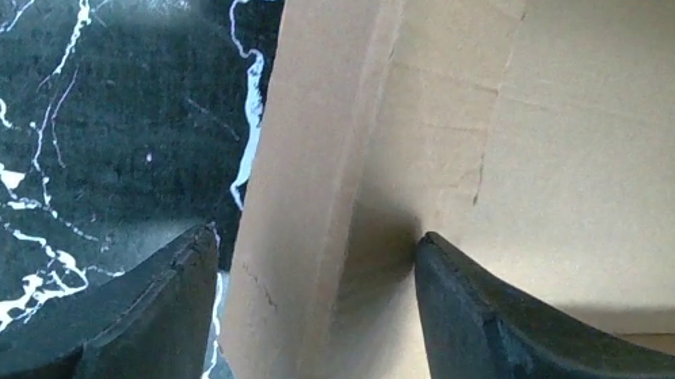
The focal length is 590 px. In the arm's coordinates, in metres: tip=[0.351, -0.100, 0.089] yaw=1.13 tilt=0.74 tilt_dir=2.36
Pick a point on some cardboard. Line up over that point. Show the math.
Cardboard: pixel (546, 53)
Spot straight below the gripper: (313, 243)
Offset right in the image ~ 0.090 m
Offset up in the image ~ 0.048 m
Image right, in the arm's axes = (cos(yaw), sin(yaw)) = (cos(1.13), sin(1.13)) = (0.427, 0.904)
Image up, in the arm's axes = (-sin(yaw), cos(yaw)) = (-0.904, 0.427)
Move = offset right * image right + offset up * image up = 0.090 * (0.427, 0.904) + 0.048 * (-0.904, 0.427) = (-0.005, 0.102) m
New position = tip + move = (0.351, -0.100) + (-0.005, 0.102) = (0.346, 0.002) m
Distance to move = sqrt((-0.005)**2 + 0.102**2) = 0.102 m
Already lined up (within 0.02 m)? 0.102 >= 0.02, so no
